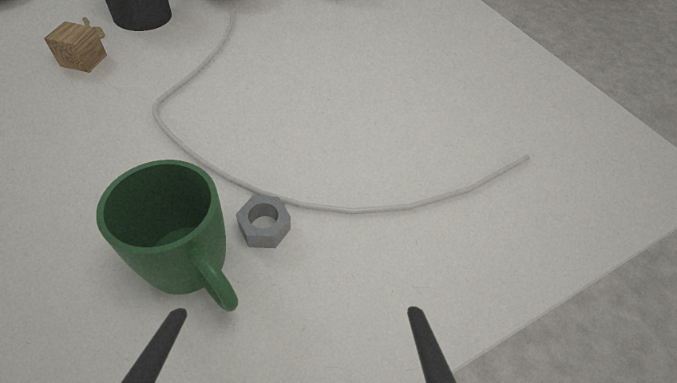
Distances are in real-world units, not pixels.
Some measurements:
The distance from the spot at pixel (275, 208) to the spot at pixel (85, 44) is 11.5 inches.
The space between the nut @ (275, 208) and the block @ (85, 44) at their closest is 10.4 inches.
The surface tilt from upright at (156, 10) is 0 degrees.
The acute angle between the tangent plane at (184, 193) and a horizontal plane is 87 degrees.
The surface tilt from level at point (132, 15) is 90 degrees.
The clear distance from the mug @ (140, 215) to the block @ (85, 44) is 9.2 inches.
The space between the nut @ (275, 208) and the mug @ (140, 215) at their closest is 0.5 inches.
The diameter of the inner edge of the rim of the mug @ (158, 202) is 2.5 inches.
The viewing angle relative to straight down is 37 degrees.
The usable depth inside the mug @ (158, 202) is 3.0 inches.
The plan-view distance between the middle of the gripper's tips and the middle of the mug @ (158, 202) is 5.3 inches.
